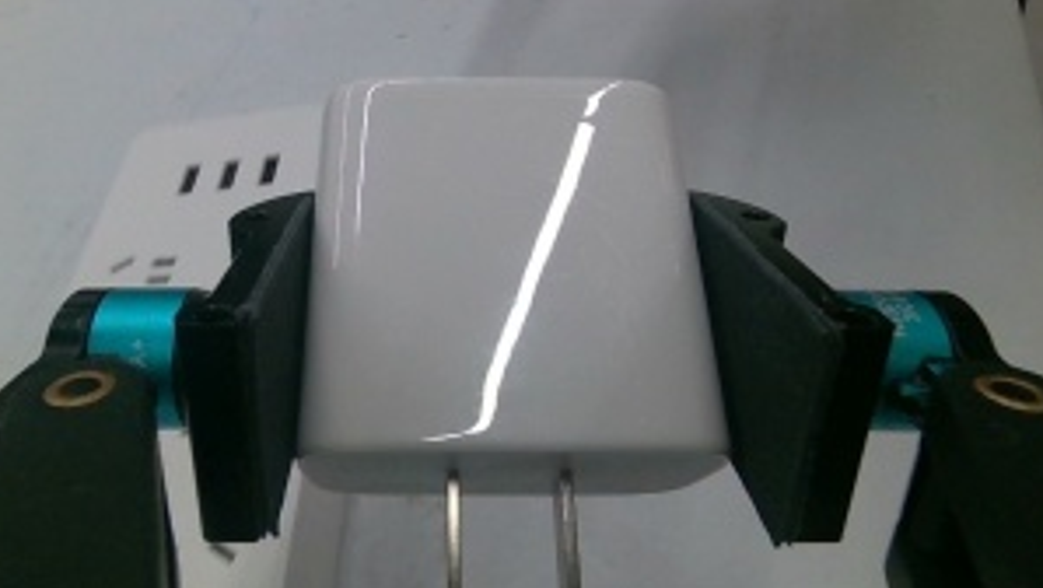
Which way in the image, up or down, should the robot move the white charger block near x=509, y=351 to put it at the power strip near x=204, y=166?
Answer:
up
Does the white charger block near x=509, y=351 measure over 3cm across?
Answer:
Yep
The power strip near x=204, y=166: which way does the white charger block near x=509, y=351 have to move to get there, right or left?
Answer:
left
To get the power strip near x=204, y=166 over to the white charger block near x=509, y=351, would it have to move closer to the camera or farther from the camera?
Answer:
closer
